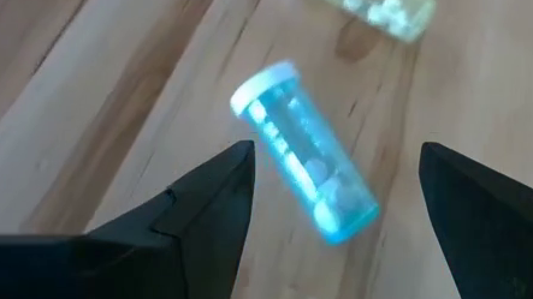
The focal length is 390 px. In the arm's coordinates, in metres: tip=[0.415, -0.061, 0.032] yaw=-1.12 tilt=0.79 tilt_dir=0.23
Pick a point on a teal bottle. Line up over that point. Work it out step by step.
Teal bottle: at (307, 153)
Where the gripper would land: (319, 182)
Error right in the picture ≈ -0.005 m
Error up in the picture ≈ 0.009 m
Picture right, in the arm's axes = (cos(yaw), sin(yaw)) = (cos(-1.12), sin(-1.12)) = (0.436, -0.900)
Picture up, in the arm's axes = (-sin(yaw), cos(yaw)) = (0.900, 0.436)
Move = error right · picture right + error up · picture up = -0.005 · (0.436, -0.900) + 0.009 · (0.900, 0.436) = (0.006, 0.008) m
Target = tip + move = (0.415, -0.061) + (0.006, 0.008) = (0.421, -0.053) m
Distance to move = √(0.006² + 0.008²) = 0.010 m
Lined up before the move (within 0.02 m)? 0.010 < 0.02, so yes
